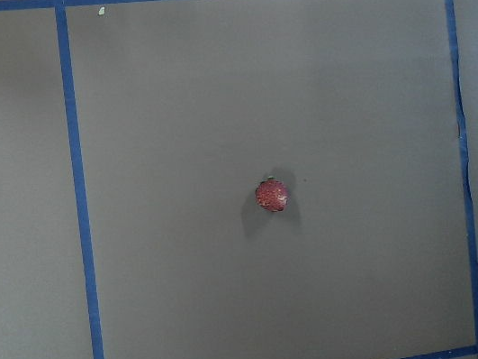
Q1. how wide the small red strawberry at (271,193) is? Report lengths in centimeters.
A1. 3.2 centimeters

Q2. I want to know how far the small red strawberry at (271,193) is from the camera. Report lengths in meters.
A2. 0.392 meters

